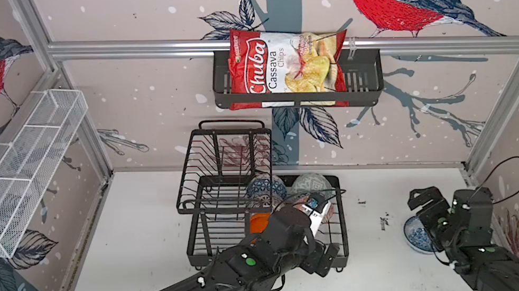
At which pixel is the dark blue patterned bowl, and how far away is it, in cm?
(267, 188), 114.0 cm
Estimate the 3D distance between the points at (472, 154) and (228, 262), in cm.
101.0
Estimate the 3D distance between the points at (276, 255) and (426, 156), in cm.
86.7
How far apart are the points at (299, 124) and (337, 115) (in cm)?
11.8
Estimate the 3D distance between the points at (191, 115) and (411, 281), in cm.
77.5
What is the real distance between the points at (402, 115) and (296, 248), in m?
0.72
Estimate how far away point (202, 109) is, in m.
1.14
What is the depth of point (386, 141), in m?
1.25
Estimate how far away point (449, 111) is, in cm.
115.1
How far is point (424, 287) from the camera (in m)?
0.97
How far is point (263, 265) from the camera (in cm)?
60.0
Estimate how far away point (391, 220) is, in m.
1.12
